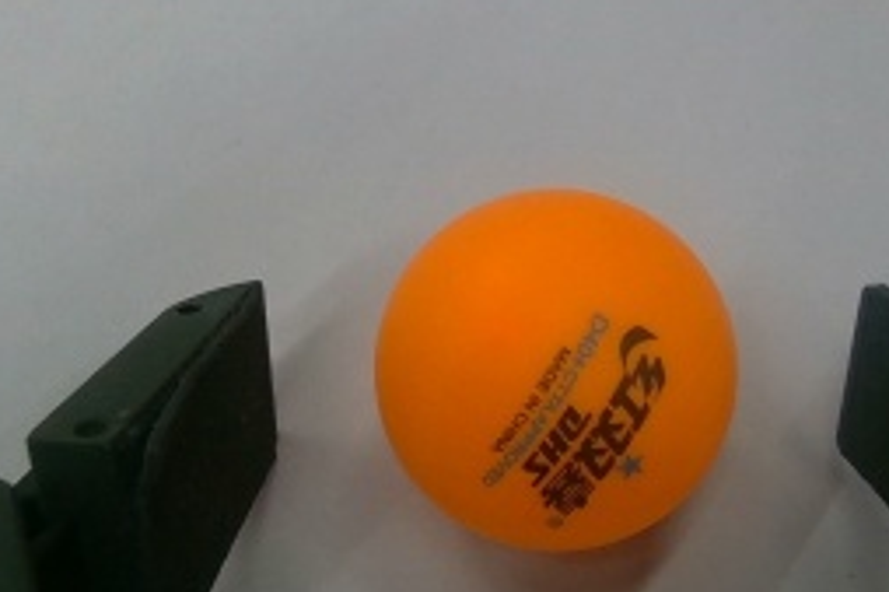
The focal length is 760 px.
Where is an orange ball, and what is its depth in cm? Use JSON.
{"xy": [558, 348], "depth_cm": 7.0}
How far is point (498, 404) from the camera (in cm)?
7.1
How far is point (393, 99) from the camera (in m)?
0.132
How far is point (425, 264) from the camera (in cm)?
8.1
